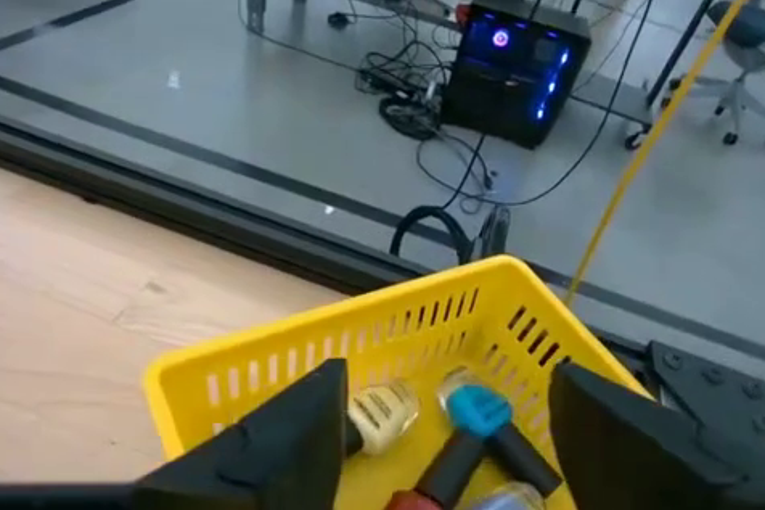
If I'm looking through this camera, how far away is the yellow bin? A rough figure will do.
~23 cm

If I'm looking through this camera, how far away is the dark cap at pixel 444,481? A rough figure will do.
~19 cm

